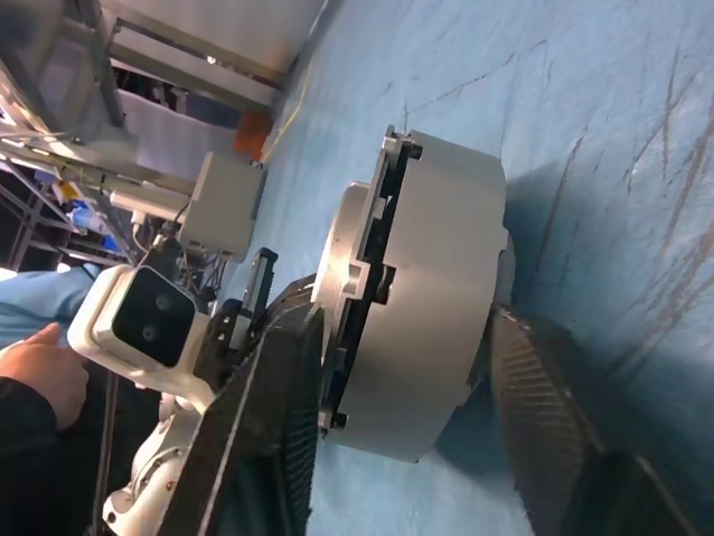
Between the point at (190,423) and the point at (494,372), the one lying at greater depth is the point at (190,423).
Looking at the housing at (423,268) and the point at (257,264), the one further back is the point at (257,264).
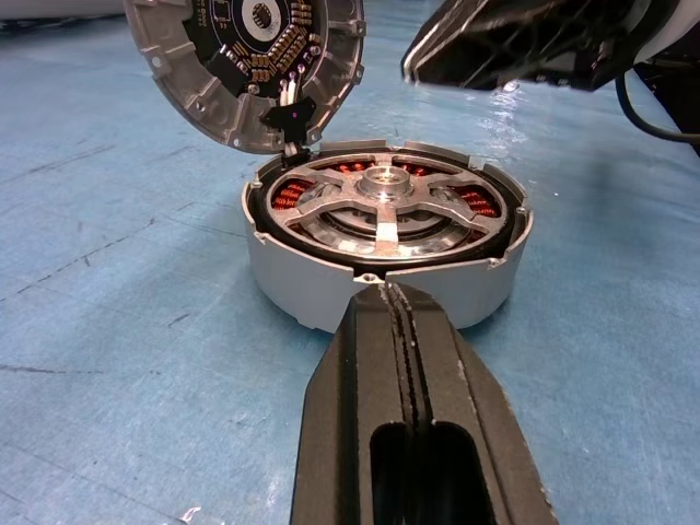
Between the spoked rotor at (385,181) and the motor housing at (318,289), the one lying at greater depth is the spoked rotor.
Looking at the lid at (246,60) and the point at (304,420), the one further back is the lid at (246,60).
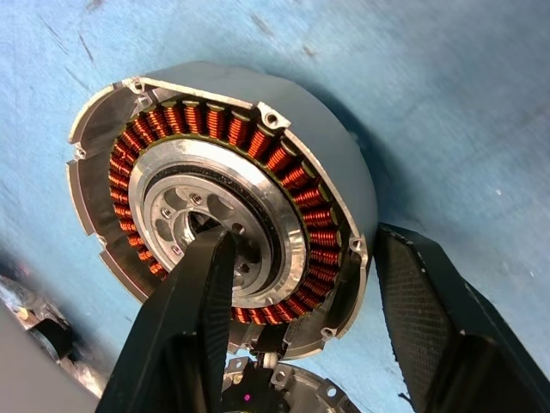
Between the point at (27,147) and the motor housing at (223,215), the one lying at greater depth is the point at (27,147).
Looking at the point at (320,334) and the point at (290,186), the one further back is the point at (320,334).
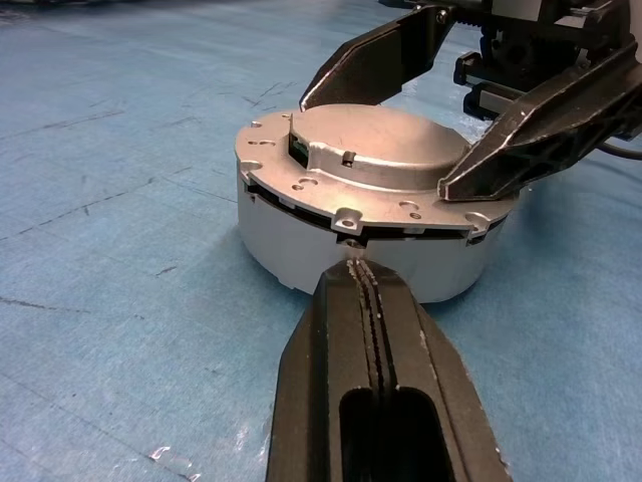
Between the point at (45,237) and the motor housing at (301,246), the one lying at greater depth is the point at (45,237).
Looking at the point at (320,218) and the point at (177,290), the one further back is the point at (177,290).
